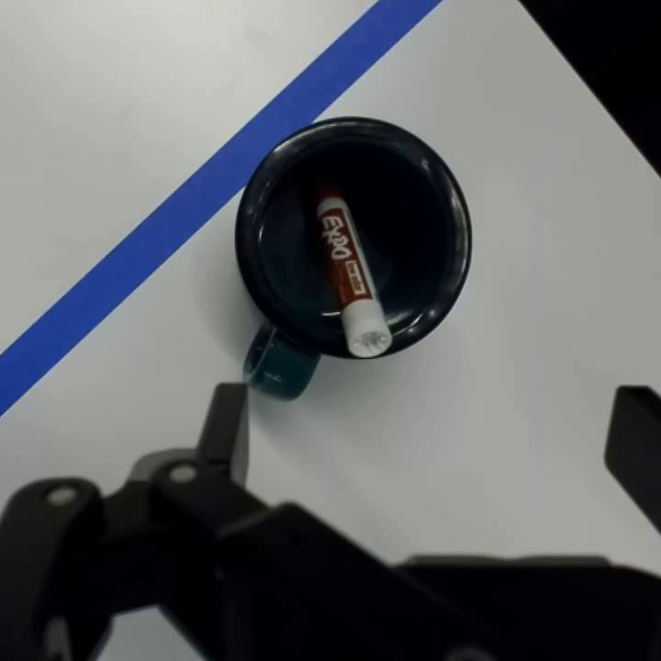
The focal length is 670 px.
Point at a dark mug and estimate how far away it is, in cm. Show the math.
Position in the image: (356, 152)
Opposite edges: (238, 264), (470, 247)
Apparent size = √((470 − 238)² + (264 − 247)²) = 233 px
Actual size ≈ 10.2 cm
Distance = focal length × actual size ÷ apparent size = 670 × 10.2 ÷ 233 = 29.3 cm
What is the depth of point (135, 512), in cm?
11.3
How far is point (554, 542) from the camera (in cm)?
41.5
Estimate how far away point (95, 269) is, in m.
0.37
